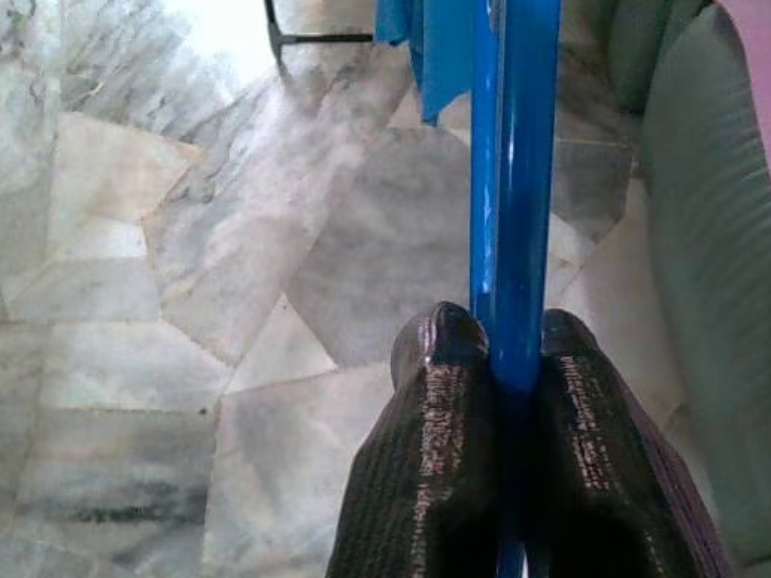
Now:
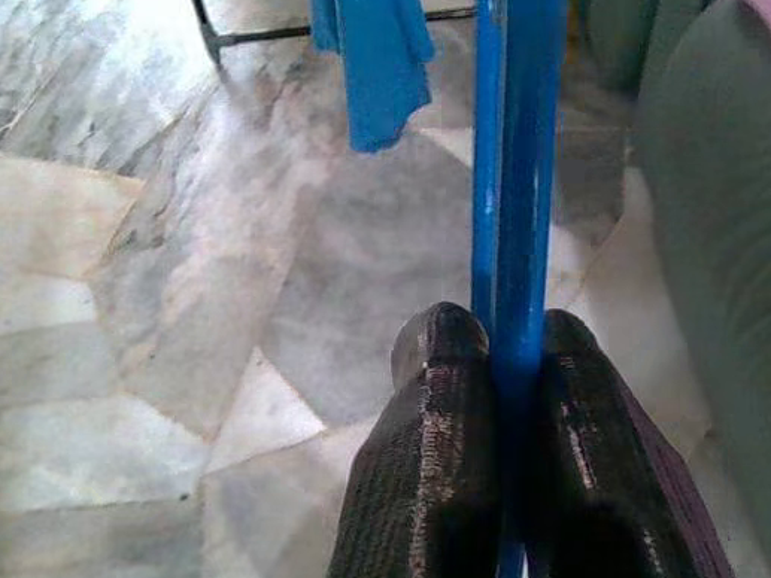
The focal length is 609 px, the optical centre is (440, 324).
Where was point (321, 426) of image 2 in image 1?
[333, 365]
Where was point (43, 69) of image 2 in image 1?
[127, 50]
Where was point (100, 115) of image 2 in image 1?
[170, 91]
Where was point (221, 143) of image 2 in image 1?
[273, 124]
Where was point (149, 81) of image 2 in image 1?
[217, 68]
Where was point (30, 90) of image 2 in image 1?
[113, 65]
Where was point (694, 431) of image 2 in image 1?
[667, 404]
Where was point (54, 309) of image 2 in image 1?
[110, 245]
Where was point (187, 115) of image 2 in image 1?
[246, 98]
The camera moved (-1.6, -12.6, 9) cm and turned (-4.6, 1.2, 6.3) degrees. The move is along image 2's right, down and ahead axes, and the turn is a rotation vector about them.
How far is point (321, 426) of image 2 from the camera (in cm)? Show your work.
In image 1: (333, 365)
Lens distortion: small
With the camera's turn undone = (333, 365) rotated by (4.6, -1.2, -6.3) degrees = (323, 328)
Shift in y = 328 − 426 = -98 px
Pixels from centre = 328 − 324 = 4 px
Depth = (focal length × move down − pixels from centre × move ahead) / shift = (609 × (-12.6) − 4 × 9) / (-98) = (-7673.4 − 36) / (-98) = -7709.4 / (-98) = 78.7 cm
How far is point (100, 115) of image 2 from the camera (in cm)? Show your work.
In image 1: (170, 91)
Lens distortion: small
With the camera's turn undone = (170, 91) rotated by (4.6, -1.2, -6.3) degrees = (117, 64)
Shift in y = 64 − 115 = -51 px
Pixels from centre = 64 − 324 = -260 px
Depth = (focal length × move down − pixels from centre × move ahead) / shift = (609 × (-12.6) − (-260) × 9) / (-51) = (-7673.4 − (-2340)) / (-51) = -5333.4 / (-51) = 104.6 cm
